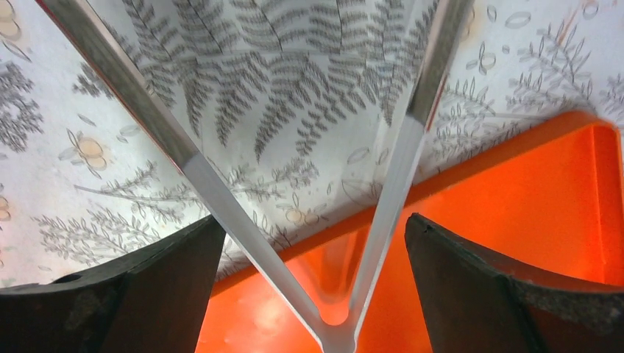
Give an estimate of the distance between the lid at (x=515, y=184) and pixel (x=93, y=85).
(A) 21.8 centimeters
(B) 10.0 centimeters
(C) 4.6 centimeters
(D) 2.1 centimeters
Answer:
A
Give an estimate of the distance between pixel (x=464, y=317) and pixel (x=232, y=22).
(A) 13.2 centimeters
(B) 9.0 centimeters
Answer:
A
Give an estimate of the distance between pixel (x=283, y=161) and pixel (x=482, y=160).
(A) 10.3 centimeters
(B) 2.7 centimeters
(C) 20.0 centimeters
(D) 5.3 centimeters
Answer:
A
